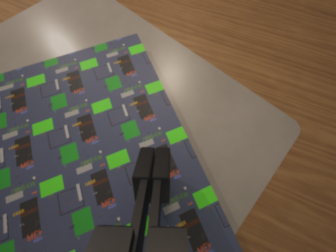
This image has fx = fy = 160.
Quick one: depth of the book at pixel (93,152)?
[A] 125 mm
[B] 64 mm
A
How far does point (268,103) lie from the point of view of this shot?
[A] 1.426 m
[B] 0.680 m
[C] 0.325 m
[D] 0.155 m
D
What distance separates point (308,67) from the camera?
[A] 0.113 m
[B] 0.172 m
B
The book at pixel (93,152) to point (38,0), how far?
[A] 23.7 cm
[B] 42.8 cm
A
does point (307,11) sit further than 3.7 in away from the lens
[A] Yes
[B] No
A
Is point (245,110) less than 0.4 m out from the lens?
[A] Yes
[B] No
A
